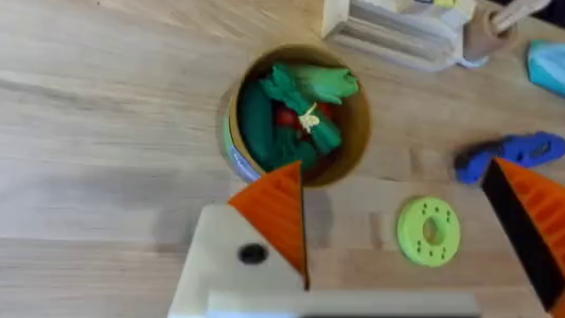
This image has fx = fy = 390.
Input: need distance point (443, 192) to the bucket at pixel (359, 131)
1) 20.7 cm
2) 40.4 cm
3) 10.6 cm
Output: 1
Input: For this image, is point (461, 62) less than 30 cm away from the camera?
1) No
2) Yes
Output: 1
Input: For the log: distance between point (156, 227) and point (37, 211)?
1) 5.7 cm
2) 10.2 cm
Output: 2
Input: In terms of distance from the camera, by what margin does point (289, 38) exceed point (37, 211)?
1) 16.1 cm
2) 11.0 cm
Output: 2
